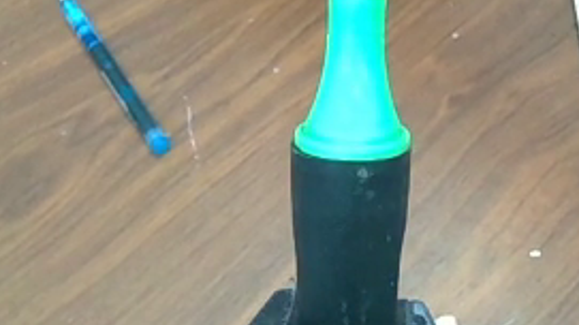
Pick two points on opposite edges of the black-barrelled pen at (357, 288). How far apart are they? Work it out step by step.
True span ≈ 1.4 cm
Edge pixels: (298, 288), (396, 288)
Span in the image = 396 - 298 = 98 px
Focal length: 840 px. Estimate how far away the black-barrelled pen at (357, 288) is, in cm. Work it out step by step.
Distance = focal length * true span / span in the image = 840 * 1.4 / 98 = 12.0 cm
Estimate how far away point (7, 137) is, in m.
0.438
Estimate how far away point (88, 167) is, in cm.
43.4
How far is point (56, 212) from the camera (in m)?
0.422
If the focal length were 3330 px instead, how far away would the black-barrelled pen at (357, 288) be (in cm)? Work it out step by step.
Distance = focal length * true span / span in the image = 3330 * 1.4 / 98 = 47.6 cm
